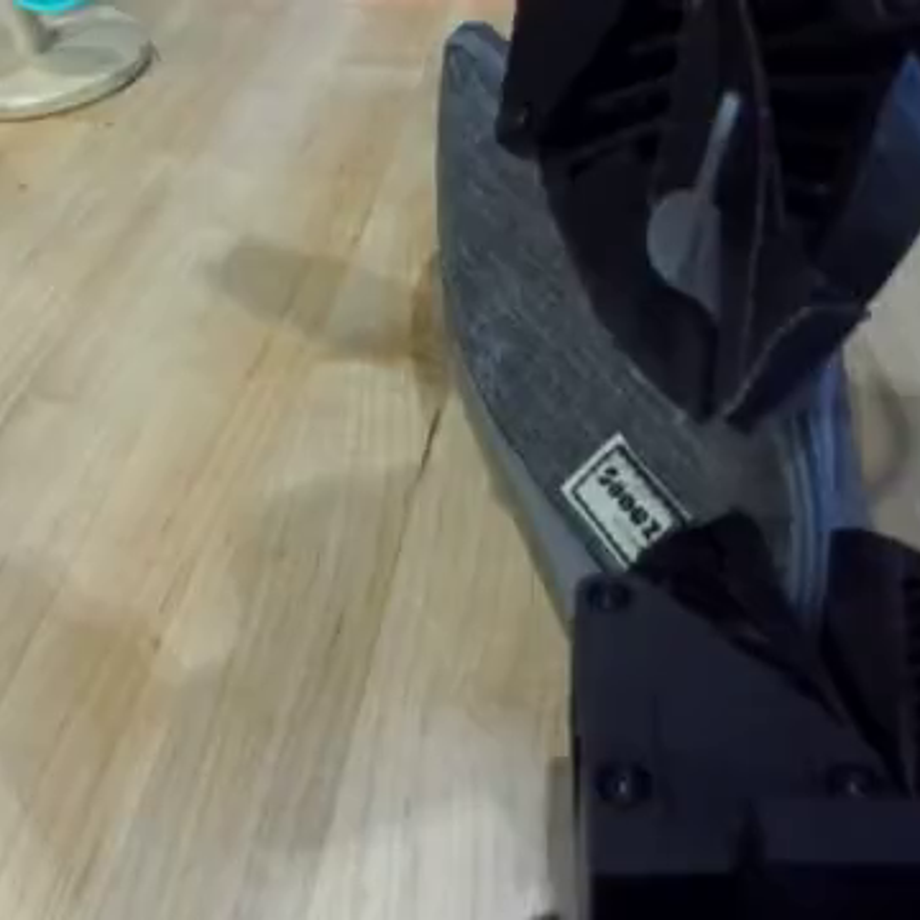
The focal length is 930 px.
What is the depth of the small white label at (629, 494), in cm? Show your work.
Actual size ≈ 1.9 cm
Endpoints: (589, 528), (652, 476)
Apparent size = sqrt((652 - 589)^2 + (528 - 476)^2) = 82 px
Distance = focal length * actual size / apparent size = 930 * 1.9 / 82 = 21.5 cm
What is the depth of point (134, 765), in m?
0.223
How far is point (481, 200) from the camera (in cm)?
23.5
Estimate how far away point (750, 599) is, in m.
0.167
